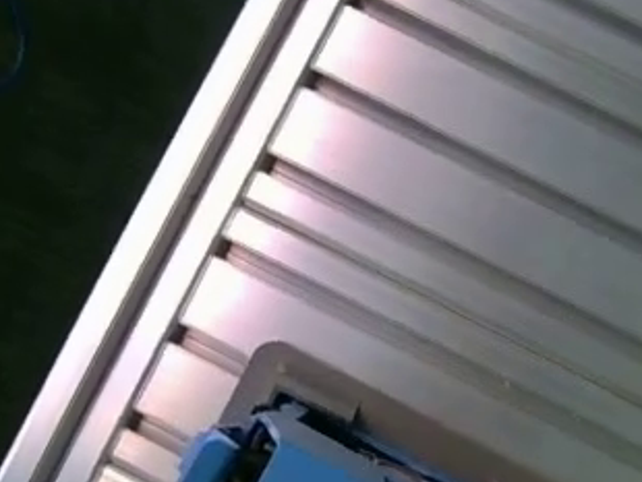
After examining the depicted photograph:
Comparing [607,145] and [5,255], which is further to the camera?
[5,255]

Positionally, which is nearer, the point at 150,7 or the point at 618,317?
the point at 618,317

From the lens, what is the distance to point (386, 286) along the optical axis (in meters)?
0.34

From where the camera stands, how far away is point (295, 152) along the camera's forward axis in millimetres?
347

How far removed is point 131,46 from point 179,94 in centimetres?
10.1

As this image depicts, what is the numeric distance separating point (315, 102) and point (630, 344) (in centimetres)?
16.5

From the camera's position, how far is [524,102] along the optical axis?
13.51 inches

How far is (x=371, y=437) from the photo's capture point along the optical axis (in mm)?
316

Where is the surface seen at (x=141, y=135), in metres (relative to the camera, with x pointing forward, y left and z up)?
(1.203, 0.253, 0.148)

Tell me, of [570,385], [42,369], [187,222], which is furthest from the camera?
[42,369]

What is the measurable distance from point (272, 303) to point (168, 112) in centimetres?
91.2

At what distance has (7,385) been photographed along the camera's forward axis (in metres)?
1.16

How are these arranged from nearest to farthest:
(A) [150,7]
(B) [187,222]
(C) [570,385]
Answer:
1. (C) [570,385]
2. (B) [187,222]
3. (A) [150,7]

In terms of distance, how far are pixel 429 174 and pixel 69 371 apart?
16.9 centimetres

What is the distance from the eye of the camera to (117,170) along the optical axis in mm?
1197

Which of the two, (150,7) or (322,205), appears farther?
(150,7)

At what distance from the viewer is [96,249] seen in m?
1.18

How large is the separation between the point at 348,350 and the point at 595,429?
106 millimetres

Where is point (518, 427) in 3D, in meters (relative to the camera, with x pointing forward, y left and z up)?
(0.324, -0.080, -0.076)

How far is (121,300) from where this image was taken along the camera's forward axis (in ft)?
1.12

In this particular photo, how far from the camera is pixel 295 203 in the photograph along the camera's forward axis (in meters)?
0.34

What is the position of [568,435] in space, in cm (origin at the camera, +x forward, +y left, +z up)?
(32.2, -10.1, -7.9)

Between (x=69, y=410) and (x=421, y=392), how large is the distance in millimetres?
145
